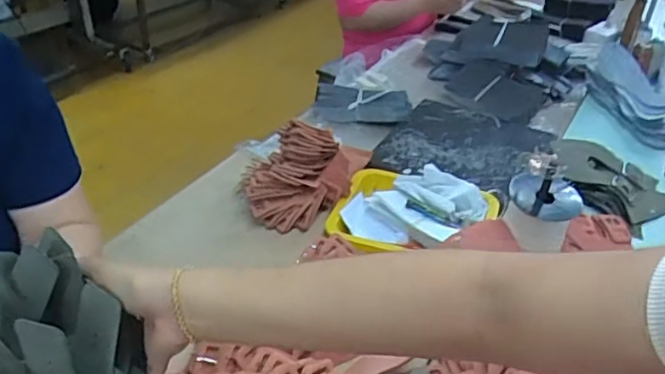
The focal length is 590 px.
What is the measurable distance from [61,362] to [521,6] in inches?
70.87

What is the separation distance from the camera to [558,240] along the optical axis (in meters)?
0.832

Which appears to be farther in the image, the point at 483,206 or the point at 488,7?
the point at 488,7

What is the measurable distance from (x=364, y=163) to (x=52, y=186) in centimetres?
50.1

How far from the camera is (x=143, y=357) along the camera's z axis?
0.496m

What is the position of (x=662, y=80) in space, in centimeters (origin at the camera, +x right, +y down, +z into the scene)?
(76.6, -24.6, 130.9)

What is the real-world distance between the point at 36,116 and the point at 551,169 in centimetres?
63.8

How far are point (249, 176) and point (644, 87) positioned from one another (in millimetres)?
920

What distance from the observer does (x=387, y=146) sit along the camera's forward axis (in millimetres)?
1142

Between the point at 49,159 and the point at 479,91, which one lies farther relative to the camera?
the point at 479,91

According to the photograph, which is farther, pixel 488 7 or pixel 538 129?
pixel 488 7

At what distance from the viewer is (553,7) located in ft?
5.774

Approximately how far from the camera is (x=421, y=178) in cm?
100.9

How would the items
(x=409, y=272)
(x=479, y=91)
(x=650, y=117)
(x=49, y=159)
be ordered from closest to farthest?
(x=409, y=272), (x=49, y=159), (x=650, y=117), (x=479, y=91)

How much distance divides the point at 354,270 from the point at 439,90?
102.2 cm

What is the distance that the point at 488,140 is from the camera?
1171 millimetres

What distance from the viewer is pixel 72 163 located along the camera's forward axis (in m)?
0.796

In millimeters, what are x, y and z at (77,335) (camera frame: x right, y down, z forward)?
(-191, 111, 463)

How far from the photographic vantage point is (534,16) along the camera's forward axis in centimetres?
179.0

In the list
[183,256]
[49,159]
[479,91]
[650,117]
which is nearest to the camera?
[49,159]

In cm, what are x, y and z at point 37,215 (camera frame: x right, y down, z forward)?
(-35.5, 3.3, 74.1)

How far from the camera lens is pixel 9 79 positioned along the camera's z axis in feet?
2.273

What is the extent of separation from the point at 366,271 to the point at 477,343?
0.084 meters
